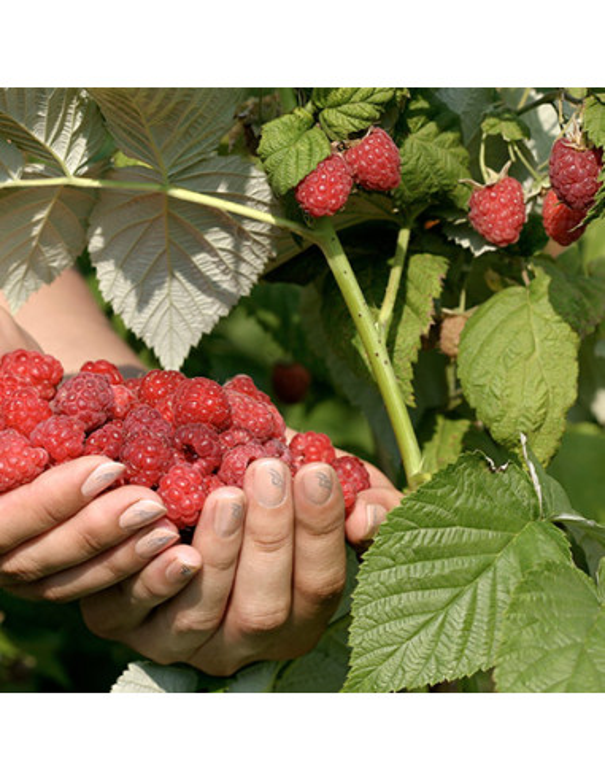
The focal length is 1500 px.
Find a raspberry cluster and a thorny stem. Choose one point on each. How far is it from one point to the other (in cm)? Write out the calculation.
Raspberry cluster: at (351, 172), depth: about 48.5 cm
Thorny stem: at (372, 348), depth: about 50.0 cm
Difference in the image plane: about 5.7 cm
Depth difference = 50.0 - 48.5 = 1.5 cm
Straight-line distance = sqrt(difference in the image plane^2 + depth difference^2) = sqrt(5.7^2 + 1.5^2) = 5.9 cm
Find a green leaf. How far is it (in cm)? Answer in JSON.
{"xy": [447, 577], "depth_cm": 44.7}
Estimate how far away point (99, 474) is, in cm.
46.0
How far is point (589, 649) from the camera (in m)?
0.410
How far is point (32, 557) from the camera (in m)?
0.489
